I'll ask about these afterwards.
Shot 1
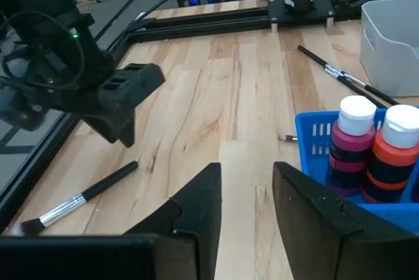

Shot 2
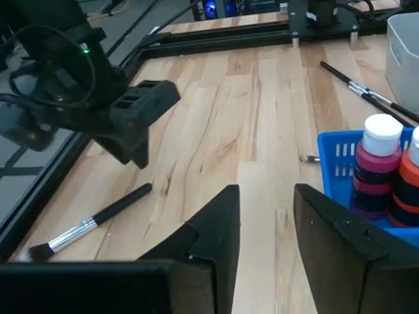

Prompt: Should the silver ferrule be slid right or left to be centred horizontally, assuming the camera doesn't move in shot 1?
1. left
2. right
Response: 2

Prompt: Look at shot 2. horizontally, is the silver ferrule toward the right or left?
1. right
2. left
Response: 2

